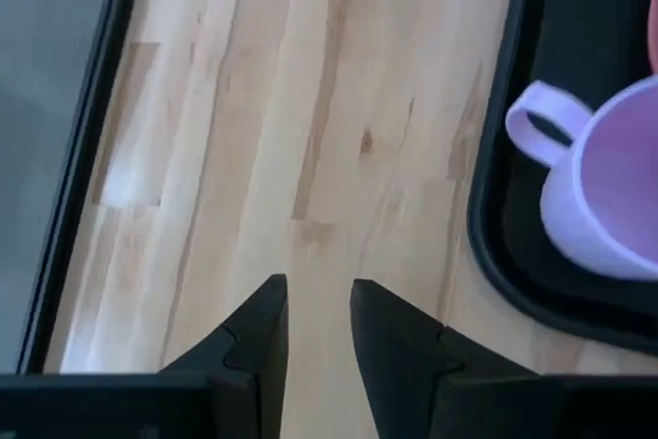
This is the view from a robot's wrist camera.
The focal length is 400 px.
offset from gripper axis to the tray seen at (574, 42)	right by 18.0 cm; up by 8.0 cm
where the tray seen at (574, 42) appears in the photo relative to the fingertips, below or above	above
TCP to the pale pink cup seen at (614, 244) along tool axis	5.2 cm
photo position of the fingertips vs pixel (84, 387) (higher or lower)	higher
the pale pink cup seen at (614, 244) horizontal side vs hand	right
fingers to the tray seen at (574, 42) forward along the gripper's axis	18.6 cm
